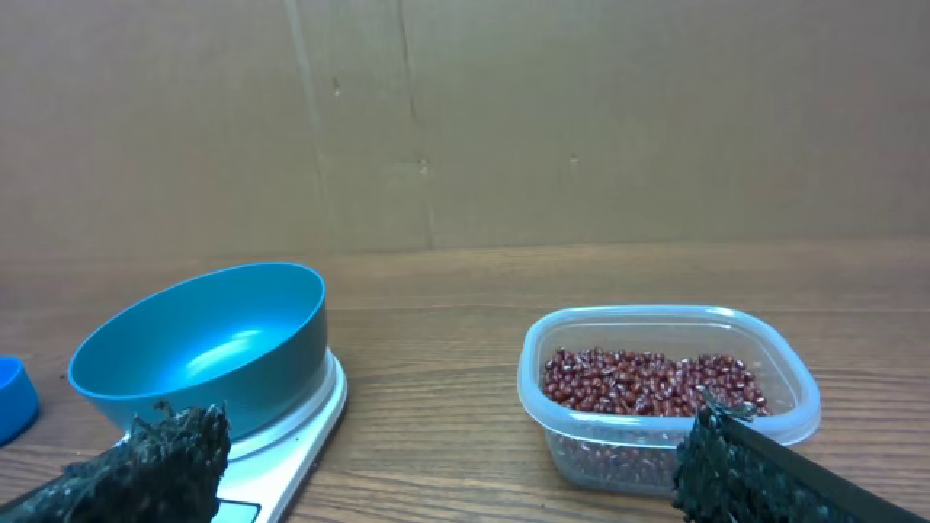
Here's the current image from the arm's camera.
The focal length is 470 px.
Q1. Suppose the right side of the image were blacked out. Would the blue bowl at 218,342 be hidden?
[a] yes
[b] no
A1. b

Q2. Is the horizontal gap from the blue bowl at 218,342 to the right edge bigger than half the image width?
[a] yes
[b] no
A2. a

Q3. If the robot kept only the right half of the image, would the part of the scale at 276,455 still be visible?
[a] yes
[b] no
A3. b

